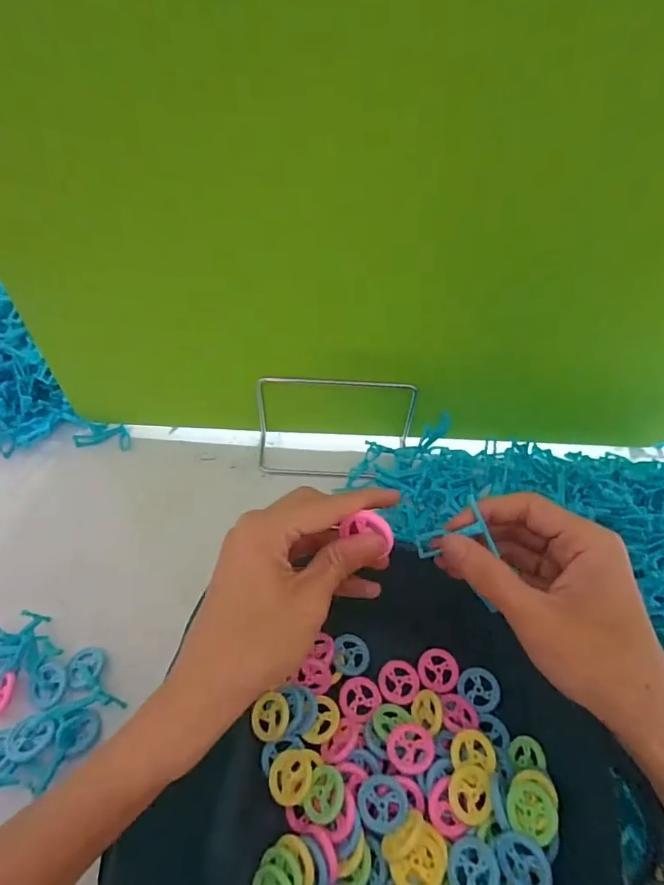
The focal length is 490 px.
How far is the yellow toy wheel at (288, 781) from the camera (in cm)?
31.4
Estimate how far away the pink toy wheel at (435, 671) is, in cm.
36.1
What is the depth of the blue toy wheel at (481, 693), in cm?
35.2
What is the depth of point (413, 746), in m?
0.313
